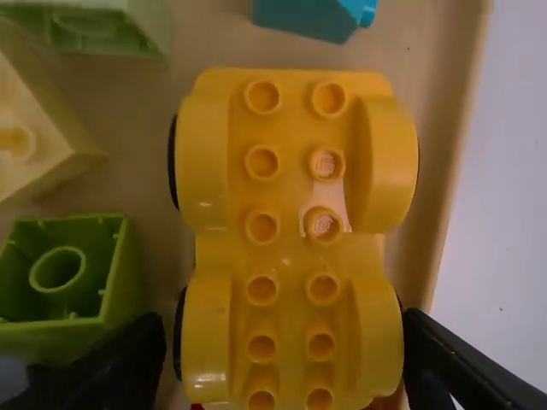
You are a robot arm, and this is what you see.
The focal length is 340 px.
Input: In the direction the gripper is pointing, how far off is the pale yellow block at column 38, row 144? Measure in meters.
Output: approximately 0.010m
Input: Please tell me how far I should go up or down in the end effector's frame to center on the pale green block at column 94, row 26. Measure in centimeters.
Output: up: 7.7cm
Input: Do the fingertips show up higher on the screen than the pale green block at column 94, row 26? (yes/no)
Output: no
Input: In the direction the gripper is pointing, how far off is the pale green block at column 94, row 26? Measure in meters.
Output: approximately 0.022m
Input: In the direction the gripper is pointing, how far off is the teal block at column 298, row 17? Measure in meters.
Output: approximately 0.039m
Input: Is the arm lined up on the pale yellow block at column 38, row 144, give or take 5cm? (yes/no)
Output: no
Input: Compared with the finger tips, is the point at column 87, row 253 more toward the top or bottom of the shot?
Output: top
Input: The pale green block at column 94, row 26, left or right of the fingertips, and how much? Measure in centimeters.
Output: left: 4.6cm
